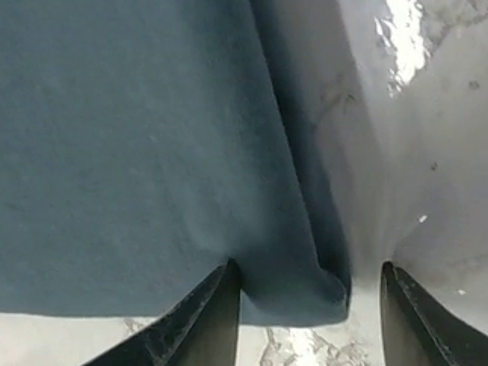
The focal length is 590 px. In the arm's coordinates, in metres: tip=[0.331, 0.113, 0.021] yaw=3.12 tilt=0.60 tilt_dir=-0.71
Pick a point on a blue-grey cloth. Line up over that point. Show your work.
Blue-grey cloth: at (64, 144)
Going straight down, the gripper lands at: (313, 277)
Gap right in the image ≈ -0.077 m
Gap up in the image ≈ 0.023 m
Image right, in the arm's axes = (cos(yaw), sin(yaw)) = (cos(3.12), sin(3.12)) = (-1.000, 0.022)
Image up, in the arm's axes = (-sin(yaw), cos(yaw)) = (-0.022, -1.000)
Move = gap right × image right + gap up × image up = -0.077 × (-1.000, 0.022) + 0.023 × (-0.022, -1.000) = (0.076, -0.025) m
Target = tip + move = (0.331, 0.113) + (0.076, -0.025) = (0.407, 0.088) m
Distance to move = √(0.076² + (-0.025)²) = 0.080 m
Lined up to begin with (within 0.02 m)? 0.080 ≥ 0.02, so no
